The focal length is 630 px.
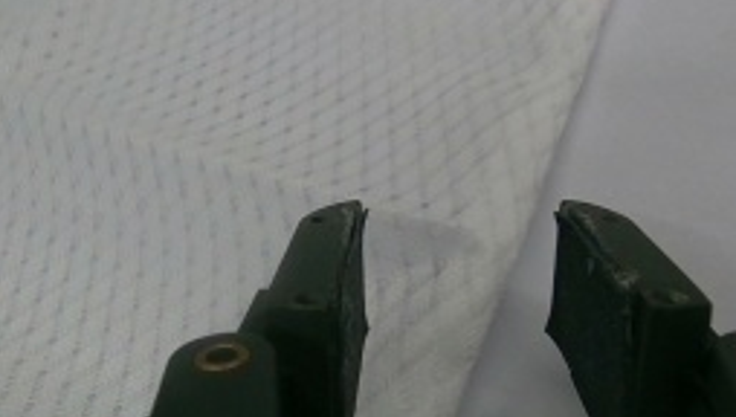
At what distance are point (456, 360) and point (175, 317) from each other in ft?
0.196

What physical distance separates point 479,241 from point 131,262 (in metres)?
0.084

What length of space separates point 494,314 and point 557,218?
3.4 cm

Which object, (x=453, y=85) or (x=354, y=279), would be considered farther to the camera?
(x=453, y=85)

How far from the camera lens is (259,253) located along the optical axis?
0.452 feet

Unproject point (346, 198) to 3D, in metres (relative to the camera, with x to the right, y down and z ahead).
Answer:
(-0.005, -0.002, 0.146)

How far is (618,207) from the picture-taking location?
0.417 ft

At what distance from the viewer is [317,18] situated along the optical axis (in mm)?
180

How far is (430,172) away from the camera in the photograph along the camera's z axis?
0.144m

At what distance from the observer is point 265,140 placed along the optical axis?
0.162m

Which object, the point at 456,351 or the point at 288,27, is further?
the point at 288,27

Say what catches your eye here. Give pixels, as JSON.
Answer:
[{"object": "mesh", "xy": [102, 178]}]

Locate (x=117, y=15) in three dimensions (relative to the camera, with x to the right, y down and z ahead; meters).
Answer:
(-0.077, -0.059, 0.204)

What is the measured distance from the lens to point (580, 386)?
3.69 inches

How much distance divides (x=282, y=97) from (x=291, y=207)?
3.8 centimetres

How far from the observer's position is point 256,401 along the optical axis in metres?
0.062

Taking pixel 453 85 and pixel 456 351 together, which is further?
pixel 453 85

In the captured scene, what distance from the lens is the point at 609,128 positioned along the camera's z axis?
0.137m
